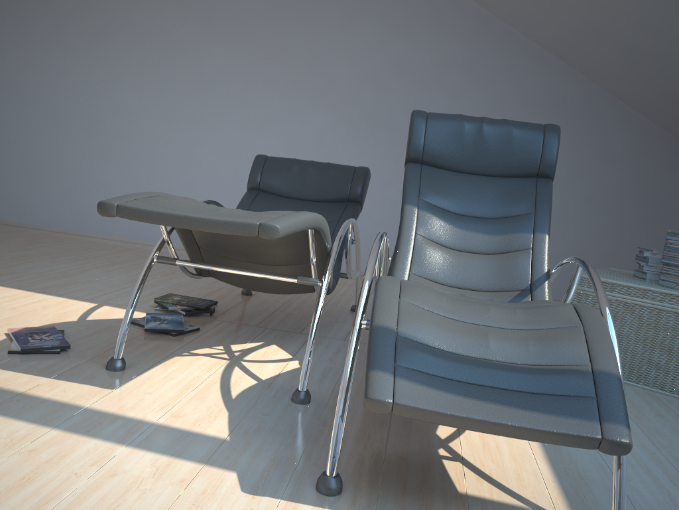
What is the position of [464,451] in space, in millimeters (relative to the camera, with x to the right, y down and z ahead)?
(422, 661, 1984)

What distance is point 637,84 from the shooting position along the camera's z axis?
4415 mm

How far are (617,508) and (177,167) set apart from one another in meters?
4.92

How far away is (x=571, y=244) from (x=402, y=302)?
3.87 metres

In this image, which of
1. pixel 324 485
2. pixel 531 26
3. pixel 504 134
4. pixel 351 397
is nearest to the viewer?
pixel 324 485

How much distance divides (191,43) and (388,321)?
4.64 m

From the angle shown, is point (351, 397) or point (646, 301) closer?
point (351, 397)

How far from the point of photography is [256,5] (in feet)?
17.6

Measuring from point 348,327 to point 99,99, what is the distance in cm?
376

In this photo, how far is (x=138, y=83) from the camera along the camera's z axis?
18.4ft

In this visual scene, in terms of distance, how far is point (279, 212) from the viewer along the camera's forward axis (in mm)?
2153

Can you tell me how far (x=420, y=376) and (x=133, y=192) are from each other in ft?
15.9

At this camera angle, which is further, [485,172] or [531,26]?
[531,26]

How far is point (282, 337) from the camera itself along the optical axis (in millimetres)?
3101

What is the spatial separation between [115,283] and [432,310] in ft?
8.99

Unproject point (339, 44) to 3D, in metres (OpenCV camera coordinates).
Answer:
(0.00, -1.89, 5.28)

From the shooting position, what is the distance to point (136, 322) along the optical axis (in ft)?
9.81

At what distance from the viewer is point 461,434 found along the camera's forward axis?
2.12m

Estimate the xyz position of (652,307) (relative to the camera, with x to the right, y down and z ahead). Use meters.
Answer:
(1.56, 0.26, 2.93)

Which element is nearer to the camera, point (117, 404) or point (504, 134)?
point (117, 404)

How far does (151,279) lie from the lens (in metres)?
4.14

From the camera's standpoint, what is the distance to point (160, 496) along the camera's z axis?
4.92 ft

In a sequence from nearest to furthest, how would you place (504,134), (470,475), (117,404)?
(470,475) < (117,404) < (504,134)
